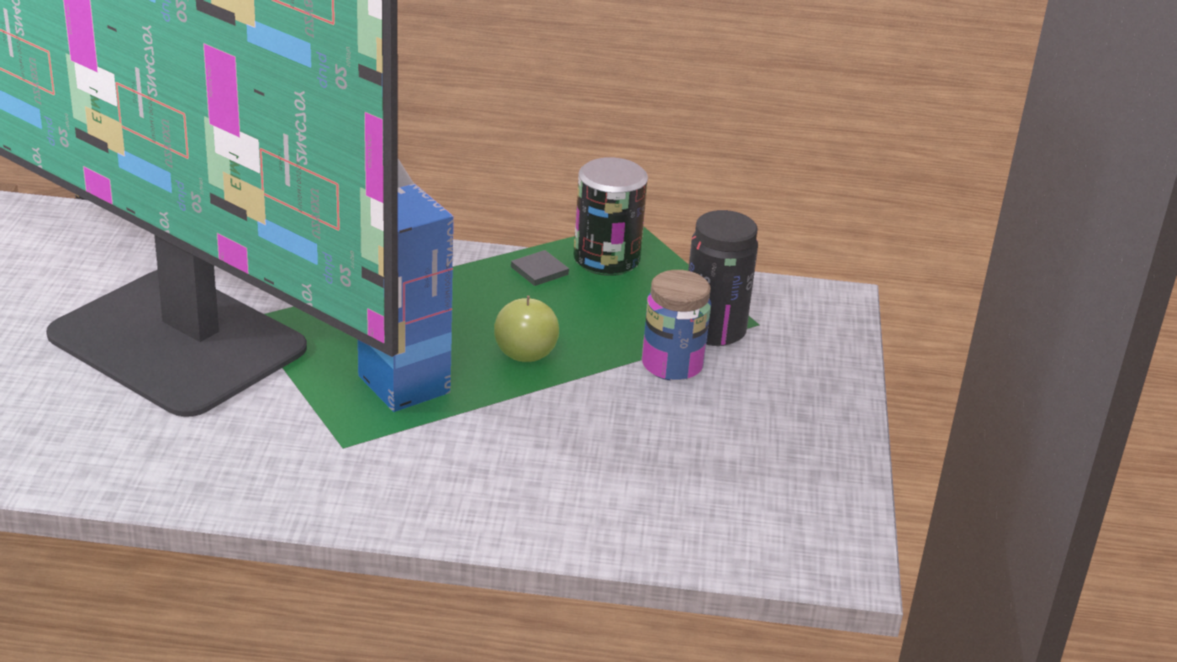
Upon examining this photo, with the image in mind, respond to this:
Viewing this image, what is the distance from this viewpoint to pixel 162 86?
58.83 inches

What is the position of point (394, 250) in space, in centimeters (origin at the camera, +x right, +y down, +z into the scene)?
(-16.2, -6.7, 139.9)

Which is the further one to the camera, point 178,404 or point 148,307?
point 148,307

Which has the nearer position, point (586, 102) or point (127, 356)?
point (127, 356)

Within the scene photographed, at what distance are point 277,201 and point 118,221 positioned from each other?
463mm

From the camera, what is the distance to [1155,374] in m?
3.34

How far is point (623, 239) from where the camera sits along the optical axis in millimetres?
1792

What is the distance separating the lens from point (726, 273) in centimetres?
166.1

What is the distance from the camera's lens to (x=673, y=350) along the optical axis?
1.63 meters

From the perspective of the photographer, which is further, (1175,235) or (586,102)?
(586,102)

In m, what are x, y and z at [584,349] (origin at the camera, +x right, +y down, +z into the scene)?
(-0.004, 0.018, 1.698)

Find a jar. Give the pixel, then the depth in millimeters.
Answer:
(676, 325), 1617 millimeters

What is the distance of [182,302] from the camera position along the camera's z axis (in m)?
1.64

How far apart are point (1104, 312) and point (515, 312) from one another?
1.914 ft

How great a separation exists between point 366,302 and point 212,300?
26.3 cm

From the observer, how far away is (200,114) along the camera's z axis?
1.48 meters

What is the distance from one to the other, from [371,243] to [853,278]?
7.522ft

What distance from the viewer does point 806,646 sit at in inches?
103.61
